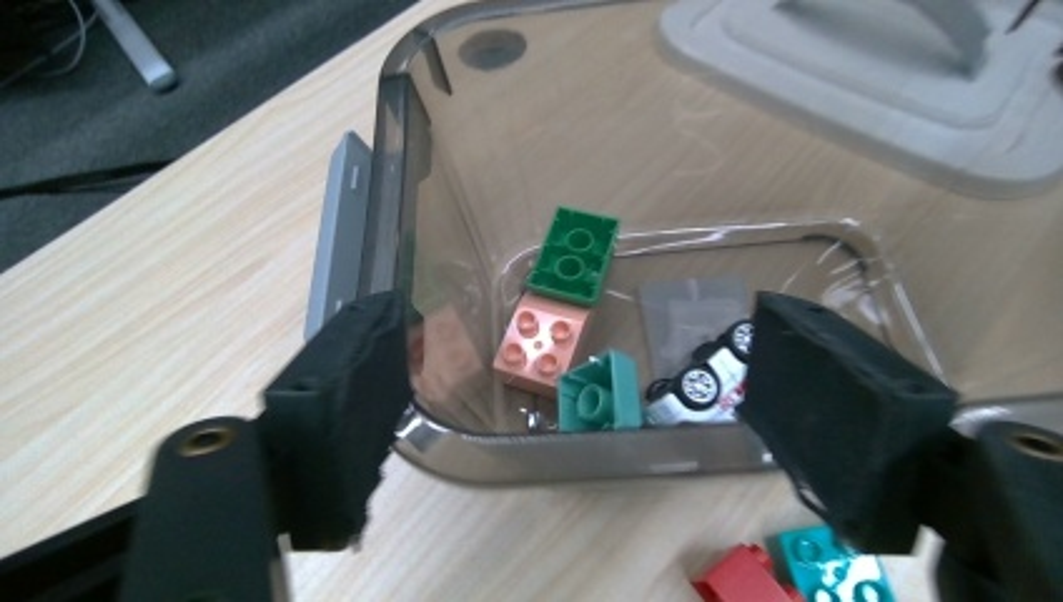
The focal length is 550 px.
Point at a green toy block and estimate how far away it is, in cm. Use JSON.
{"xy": [565, 277], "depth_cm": 25.0}
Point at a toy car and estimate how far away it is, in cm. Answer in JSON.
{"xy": [695, 397], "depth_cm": 20.0}
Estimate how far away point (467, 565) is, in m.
0.223
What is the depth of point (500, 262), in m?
0.284
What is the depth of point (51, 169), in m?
1.296
